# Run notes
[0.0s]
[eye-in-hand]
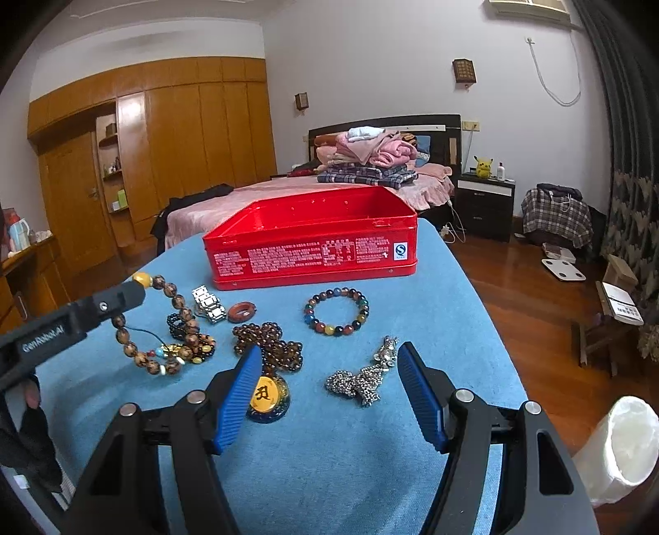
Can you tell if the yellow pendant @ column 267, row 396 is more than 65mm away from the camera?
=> Yes
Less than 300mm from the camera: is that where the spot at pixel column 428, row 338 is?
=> Yes
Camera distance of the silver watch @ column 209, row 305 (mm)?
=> 234
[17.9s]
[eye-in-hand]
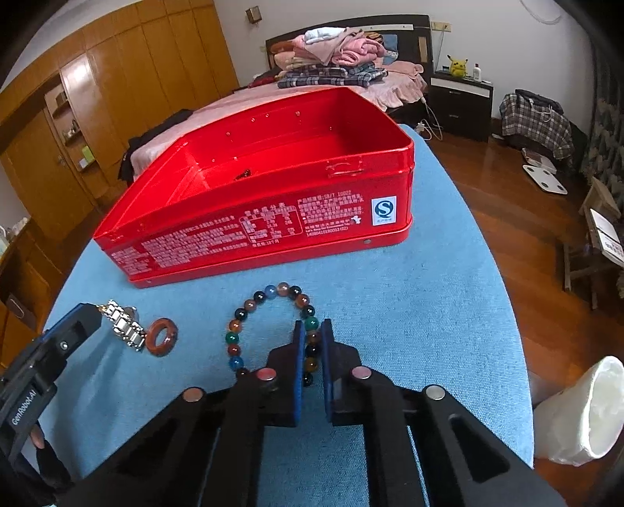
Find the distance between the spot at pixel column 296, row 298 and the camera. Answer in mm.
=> 139
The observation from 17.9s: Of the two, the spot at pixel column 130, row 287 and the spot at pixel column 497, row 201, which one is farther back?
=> spot at pixel column 497, row 201
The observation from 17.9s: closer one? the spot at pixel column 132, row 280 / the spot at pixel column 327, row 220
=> spot at pixel column 327, row 220
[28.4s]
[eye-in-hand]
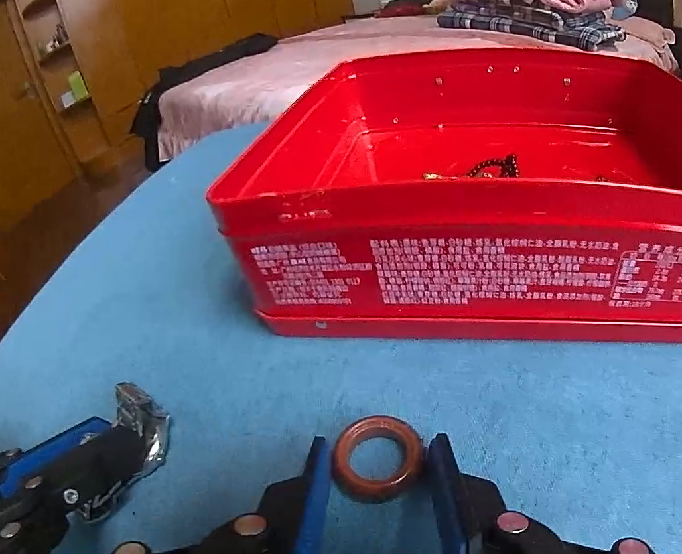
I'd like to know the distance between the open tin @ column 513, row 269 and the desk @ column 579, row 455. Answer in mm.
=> 64
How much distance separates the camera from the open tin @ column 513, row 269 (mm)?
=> 121
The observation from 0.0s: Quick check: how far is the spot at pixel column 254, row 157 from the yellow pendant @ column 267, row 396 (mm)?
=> 3884
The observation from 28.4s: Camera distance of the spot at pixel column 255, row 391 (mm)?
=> 154
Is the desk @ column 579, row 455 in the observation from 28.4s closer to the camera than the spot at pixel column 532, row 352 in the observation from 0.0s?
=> Yes
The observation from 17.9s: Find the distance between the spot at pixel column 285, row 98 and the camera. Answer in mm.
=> 253
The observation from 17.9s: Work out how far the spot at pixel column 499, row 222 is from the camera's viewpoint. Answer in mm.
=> 794
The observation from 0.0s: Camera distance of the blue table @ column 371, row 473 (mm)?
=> 99
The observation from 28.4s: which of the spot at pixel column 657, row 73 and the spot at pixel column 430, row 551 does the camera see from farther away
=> spot at pixel column 657, row 73
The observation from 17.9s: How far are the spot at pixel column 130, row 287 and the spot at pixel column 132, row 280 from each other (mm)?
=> 24
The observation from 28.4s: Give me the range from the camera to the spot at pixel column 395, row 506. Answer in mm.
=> 107
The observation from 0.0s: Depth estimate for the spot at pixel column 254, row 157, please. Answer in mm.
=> 3341
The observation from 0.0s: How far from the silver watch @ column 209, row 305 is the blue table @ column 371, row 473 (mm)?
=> 208
